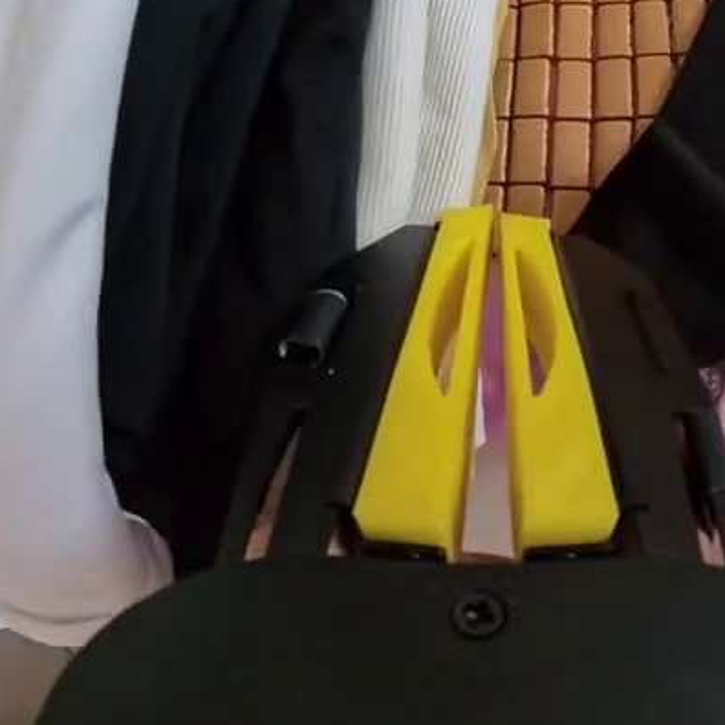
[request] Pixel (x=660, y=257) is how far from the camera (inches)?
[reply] Maybe 9.4 inches.
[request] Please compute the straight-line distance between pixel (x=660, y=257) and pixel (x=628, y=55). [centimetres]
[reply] They're about 13.0 centimetres apart.
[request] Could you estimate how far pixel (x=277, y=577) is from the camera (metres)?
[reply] Roughly 0.063 metres from the viewpoint.
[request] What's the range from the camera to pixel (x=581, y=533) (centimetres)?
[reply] Roughly 6.5 centimetres.
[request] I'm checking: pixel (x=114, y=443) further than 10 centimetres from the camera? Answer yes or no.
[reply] Yes
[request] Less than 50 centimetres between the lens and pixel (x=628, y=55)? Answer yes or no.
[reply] Yes
